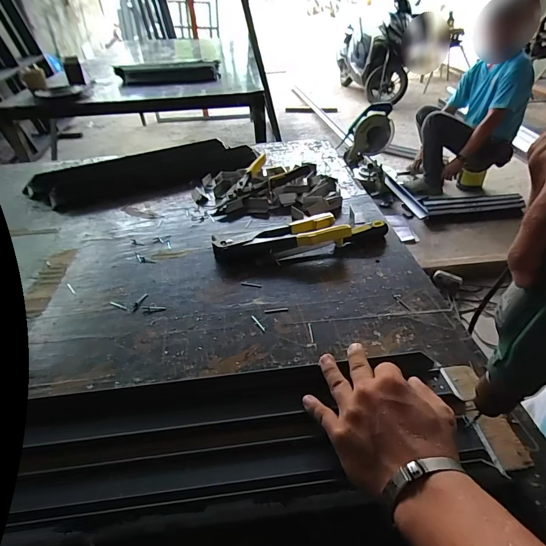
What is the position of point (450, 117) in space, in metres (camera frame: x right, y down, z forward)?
(1.162, -1.017, 2.370)

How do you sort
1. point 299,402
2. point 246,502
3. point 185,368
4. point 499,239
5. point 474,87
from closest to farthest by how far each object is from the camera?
point 246,502 < point 299,402 < point 185,368 < point 499,239 < point 474,87

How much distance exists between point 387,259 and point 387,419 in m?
0.39

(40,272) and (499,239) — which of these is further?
(499,239)

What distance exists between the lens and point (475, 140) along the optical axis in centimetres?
224.6

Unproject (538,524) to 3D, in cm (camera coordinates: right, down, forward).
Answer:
(23.2, 22.0, 31.6)

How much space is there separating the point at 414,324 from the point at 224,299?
0.28 m

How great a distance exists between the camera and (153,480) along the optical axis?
1.019 feet

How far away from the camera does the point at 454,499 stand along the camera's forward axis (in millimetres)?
224

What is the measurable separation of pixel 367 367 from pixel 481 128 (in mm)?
2386

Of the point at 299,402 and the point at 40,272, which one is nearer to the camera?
the point at 299,402

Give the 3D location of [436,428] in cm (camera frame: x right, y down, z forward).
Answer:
(12.5, 11.8, 27.6)

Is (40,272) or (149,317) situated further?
(40,272)

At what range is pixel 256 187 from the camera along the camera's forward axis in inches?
32.84

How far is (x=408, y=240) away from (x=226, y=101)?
4.045 ft

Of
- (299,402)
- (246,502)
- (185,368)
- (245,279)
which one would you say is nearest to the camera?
(246,502)

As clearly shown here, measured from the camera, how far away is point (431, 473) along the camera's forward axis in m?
0.24

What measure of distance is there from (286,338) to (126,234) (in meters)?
0.44

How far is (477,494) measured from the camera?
22.9 centimetres

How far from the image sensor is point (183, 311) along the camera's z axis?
1.827 feet

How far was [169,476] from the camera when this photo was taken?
0.31 m

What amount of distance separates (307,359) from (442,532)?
0.26 metres

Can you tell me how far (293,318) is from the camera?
0.53m
